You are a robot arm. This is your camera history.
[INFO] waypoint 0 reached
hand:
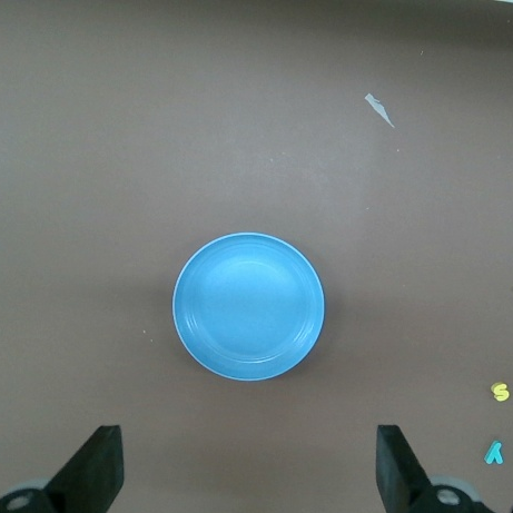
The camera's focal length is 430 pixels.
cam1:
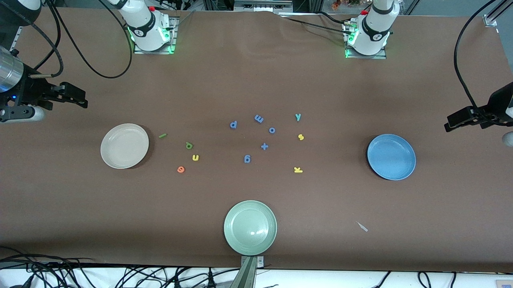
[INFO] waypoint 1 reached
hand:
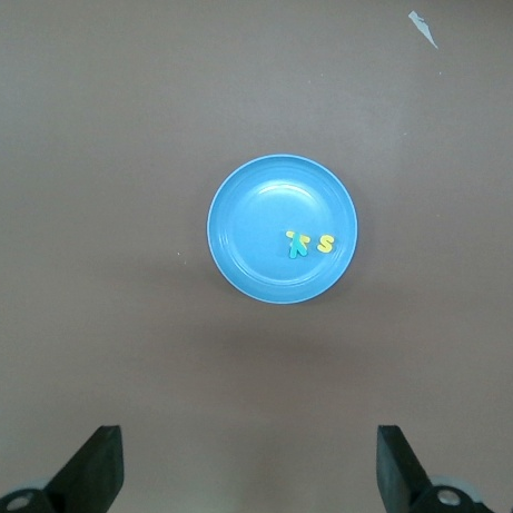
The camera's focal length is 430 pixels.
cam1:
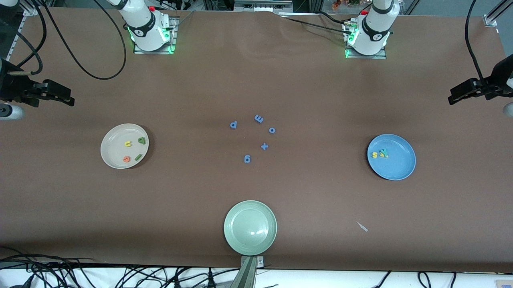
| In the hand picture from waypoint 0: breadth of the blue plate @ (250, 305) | 199 millimeters. |
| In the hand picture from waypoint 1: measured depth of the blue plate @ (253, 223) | 587 millimeters. |
